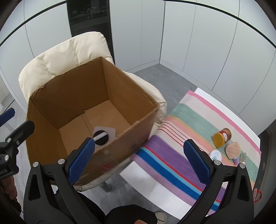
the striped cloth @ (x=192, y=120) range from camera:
37 cm.
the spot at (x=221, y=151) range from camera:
28 cm.
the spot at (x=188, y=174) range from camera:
25 cm.
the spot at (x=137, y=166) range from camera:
28 cm.
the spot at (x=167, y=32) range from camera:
110 cm.
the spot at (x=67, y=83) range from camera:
29 cm.
